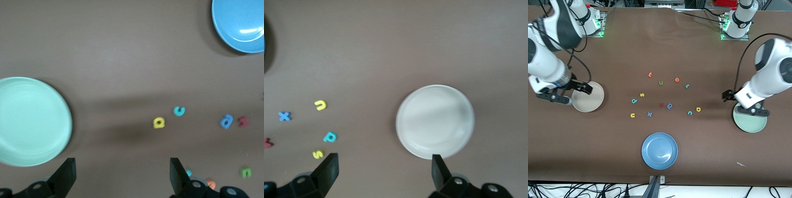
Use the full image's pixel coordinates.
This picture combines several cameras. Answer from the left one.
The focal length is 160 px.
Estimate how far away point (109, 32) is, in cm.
36.7
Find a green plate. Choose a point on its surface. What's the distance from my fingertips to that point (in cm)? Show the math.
Where the fingertips would meet: pixel (123, 161), depth ≈ 16.4 cm
Green plate: pixel (29, 122), depth ≈ 37.8 cm
Ahead = object depth - fingertip depth = 37.8 - 16.4 = 21.4 cm
Right of the fingertips ≈ -23.7 cm
Down from the fingertips ≈ -1.1 cm
Total distance = √(ahead² + right² + down²) = √(21.4² + (-23.7)² + (-1.1)²) = 32.0 cm
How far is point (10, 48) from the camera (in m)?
0.356
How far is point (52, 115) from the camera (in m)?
0.380
